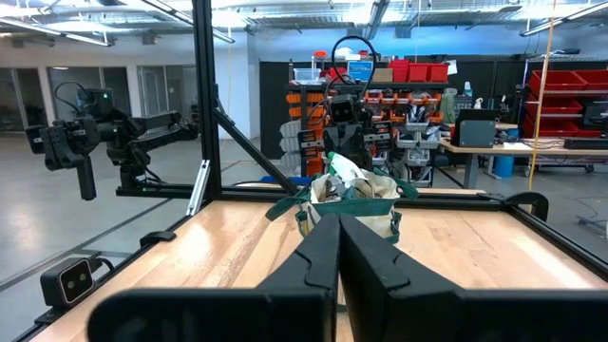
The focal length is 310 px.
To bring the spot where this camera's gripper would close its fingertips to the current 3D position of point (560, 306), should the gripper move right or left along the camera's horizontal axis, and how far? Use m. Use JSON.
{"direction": "right", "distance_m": 0.019}

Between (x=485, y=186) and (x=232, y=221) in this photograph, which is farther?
(x=485, y=186)

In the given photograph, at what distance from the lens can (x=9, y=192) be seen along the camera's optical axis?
137.16 inches

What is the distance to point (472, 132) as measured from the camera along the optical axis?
2.002 meters

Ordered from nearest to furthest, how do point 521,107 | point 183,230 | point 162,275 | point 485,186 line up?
point 162,275 < point 183,230 < point 485,186 < point 521,107

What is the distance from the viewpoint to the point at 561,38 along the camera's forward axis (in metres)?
3.833

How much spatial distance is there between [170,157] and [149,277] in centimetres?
385.3

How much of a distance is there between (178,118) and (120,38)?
4901mm

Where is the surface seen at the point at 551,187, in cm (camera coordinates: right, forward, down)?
(280.9, 347.2, 16.0)

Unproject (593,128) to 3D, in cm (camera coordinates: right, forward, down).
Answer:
(330.3, 349.3, -51.4)

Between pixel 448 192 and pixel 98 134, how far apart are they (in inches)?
35.49

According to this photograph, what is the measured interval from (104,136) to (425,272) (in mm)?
898

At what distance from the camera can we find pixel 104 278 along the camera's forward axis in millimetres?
449

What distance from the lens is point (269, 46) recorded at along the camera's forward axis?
187.19 inches

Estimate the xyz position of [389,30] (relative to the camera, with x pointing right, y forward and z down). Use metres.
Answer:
(1.226, 4.469, -2.083)

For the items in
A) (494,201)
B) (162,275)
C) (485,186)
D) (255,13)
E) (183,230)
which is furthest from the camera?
(255,13)

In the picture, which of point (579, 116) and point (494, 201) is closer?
point (494, 201)

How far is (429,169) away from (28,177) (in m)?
4.962

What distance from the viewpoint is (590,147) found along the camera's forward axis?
1.987m

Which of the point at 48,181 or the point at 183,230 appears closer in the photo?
the point at 183,230

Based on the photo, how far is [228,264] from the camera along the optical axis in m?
0.493

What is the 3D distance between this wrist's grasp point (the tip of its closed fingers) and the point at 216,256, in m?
0.458

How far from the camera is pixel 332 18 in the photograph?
4.392 metres

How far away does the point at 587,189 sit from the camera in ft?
11.105

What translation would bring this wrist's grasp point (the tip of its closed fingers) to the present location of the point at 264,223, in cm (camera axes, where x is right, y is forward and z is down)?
(-9.7, 54.8, 8.8)

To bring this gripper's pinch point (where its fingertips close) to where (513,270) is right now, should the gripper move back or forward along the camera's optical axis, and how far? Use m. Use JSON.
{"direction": "forward", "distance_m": 0.362}

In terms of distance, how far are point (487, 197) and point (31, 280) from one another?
250.5 cm
